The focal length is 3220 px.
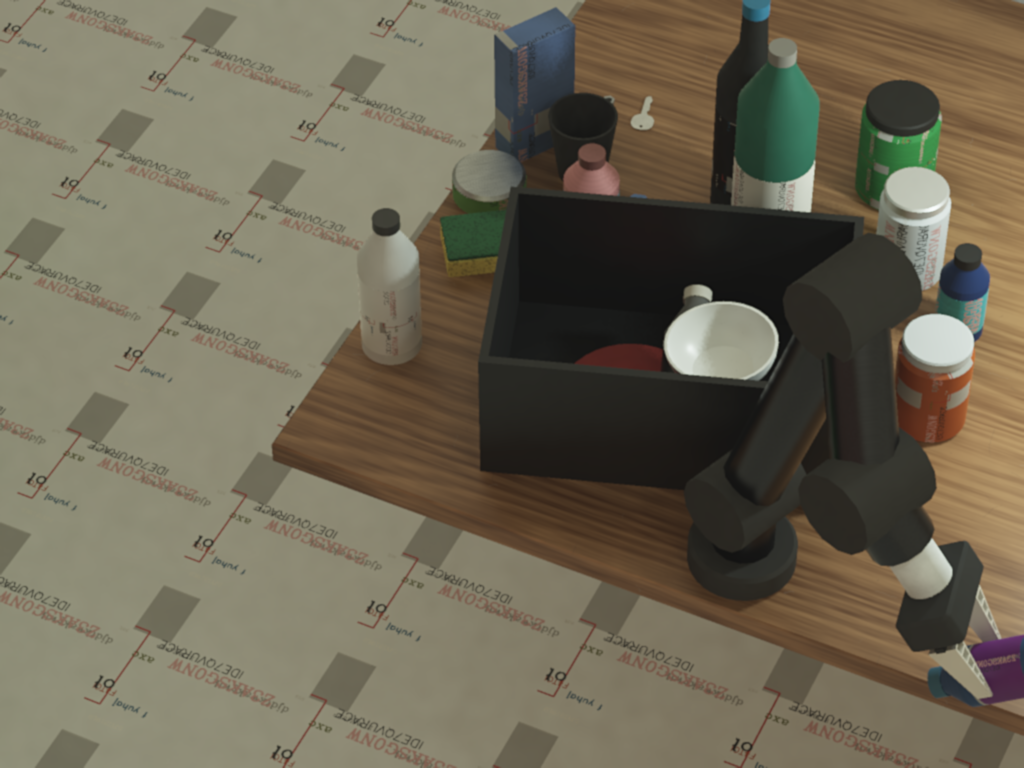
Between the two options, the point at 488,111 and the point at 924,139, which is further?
the point at 488,111

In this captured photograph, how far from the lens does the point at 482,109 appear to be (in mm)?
4863

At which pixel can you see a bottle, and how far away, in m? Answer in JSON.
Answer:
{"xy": [994, 670], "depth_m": 3.040}

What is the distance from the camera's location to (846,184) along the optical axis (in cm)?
370.5

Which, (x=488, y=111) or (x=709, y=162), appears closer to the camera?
(x=709, y=162)

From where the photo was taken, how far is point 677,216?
344.9 centimetres

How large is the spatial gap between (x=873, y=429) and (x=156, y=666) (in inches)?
59.20

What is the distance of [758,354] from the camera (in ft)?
11.086

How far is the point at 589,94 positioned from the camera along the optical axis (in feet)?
12.079

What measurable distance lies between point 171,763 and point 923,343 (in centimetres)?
121.4

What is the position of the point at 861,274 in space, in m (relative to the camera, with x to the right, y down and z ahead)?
(0.314, -0.098, 2.887)

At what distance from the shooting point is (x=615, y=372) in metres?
3.276

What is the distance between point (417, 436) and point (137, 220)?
1368 mm

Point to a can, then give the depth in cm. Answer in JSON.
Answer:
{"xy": [486, 180], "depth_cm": 366.3}

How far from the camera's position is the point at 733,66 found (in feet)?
11.549

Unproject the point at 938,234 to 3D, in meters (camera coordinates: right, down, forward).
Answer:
(0.467, -0.164, 3.525)

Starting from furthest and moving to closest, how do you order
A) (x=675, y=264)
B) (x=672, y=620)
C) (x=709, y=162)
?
(x=672, y=620) → (x=709, y=162) → (x=675, y=264)

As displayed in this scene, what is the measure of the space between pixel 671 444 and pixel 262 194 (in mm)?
1536

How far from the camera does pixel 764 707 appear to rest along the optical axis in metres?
4.101
